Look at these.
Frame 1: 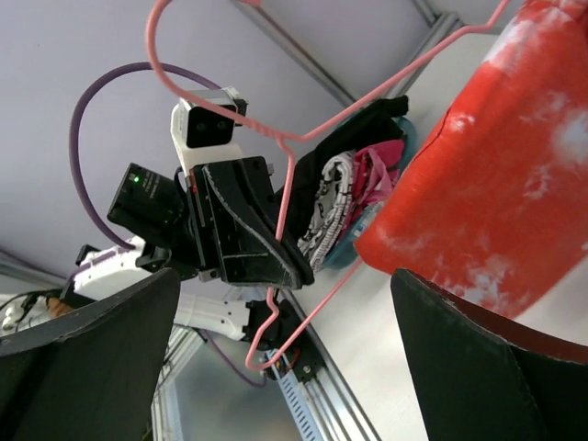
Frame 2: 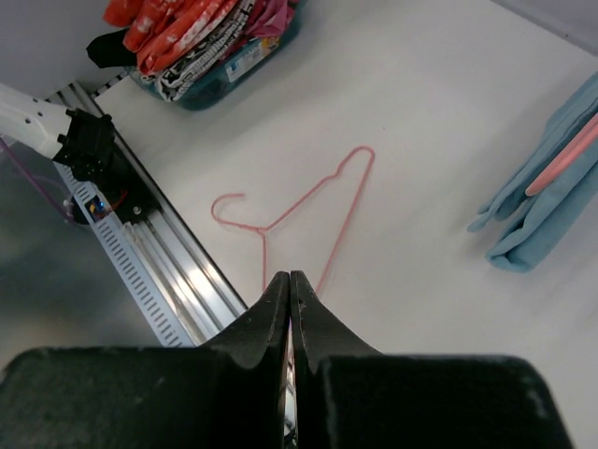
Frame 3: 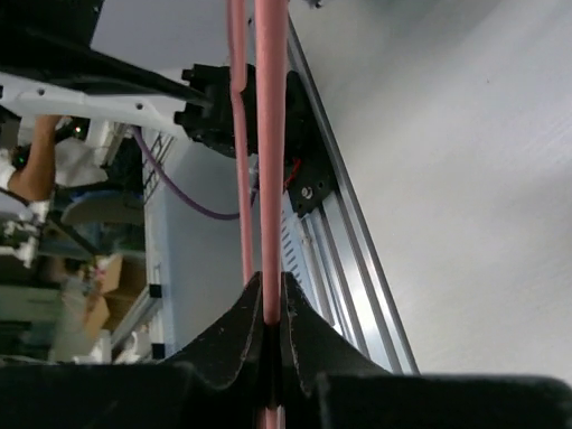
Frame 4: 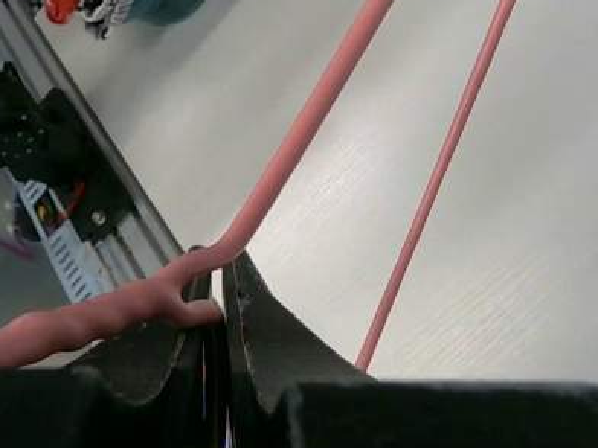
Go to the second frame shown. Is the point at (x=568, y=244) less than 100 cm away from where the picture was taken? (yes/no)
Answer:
yes
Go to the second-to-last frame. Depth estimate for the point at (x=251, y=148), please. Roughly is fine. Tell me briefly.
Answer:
It's roughly 49 cm from the lens.
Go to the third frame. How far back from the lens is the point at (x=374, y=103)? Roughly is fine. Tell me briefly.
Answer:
Approximately 45 cm.
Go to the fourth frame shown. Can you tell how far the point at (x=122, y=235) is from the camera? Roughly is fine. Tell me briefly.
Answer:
58 cm.
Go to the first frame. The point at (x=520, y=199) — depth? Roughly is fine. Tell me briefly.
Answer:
Maybe 29 cm.
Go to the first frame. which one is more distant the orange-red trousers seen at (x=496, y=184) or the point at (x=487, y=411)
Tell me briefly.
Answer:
That would be the orange-red trousers seen at (x=496, y=184).
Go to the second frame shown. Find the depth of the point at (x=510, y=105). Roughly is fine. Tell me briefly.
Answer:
The depth is 60 cm.
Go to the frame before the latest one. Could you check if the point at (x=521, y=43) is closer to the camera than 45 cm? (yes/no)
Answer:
yes
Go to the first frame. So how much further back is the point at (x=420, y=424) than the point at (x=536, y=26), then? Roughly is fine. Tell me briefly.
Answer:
Around 29 cm, I think.
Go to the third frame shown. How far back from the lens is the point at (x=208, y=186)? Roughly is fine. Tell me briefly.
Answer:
The point at (x=208, y=186) sits about 75 cm away.
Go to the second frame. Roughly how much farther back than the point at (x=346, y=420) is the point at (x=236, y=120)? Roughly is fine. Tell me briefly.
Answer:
The point at (x=236, y=120) is farther by 64 cm.
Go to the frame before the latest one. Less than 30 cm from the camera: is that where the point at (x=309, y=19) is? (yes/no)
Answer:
no
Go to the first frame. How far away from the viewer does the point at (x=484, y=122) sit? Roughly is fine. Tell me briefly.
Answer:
Close to 25 cm.
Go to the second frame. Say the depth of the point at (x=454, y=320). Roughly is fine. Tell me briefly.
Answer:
49 cm from the camera.
